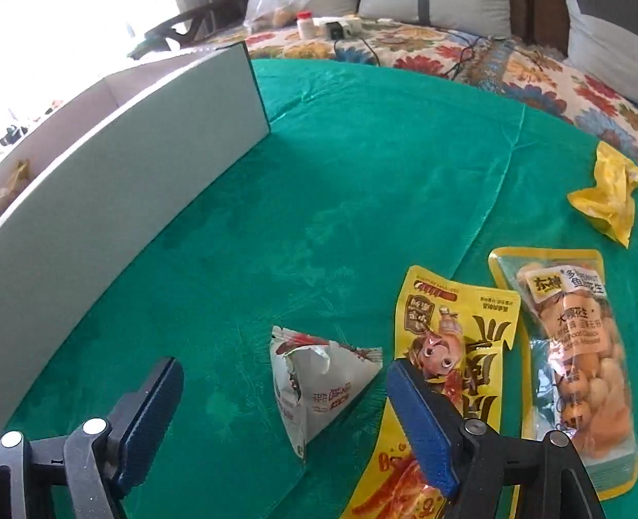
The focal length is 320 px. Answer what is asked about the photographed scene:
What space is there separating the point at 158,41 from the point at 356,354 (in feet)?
5.218

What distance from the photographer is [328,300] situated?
6.59 inches

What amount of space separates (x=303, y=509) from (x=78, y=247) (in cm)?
19.6

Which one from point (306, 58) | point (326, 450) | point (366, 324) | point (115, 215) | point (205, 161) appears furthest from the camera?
point (306, 58)

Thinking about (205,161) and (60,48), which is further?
(60,48)

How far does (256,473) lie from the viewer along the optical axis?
0.379 ft

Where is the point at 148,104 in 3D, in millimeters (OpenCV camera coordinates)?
(-107, -103, 167)

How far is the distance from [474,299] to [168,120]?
0.715 ft

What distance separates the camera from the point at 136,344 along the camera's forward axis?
0.164 m

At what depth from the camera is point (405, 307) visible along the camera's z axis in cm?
15.4

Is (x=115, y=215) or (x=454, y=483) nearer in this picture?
(x=454, y=483)

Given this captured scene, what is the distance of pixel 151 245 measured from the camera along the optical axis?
0.703ft

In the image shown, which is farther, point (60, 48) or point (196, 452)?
point (60, 48)

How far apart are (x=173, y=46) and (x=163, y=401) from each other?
161.7 cm

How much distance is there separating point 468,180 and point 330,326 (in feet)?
0.488

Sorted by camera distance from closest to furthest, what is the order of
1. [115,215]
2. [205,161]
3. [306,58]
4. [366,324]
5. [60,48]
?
[366,324], [115,215], [205,161], [306,58], [60,48]

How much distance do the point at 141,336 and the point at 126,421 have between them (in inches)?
4.58

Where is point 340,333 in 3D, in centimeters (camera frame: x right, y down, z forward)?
(1.1, 3.7, 15.5)

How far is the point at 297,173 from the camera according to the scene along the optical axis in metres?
0.239

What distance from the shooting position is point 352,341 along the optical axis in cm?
15.1

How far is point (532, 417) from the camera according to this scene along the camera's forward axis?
108 millimetres

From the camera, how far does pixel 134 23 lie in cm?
119.9

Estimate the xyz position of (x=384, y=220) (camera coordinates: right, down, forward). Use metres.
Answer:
(0.042, -0.025, 0.198)
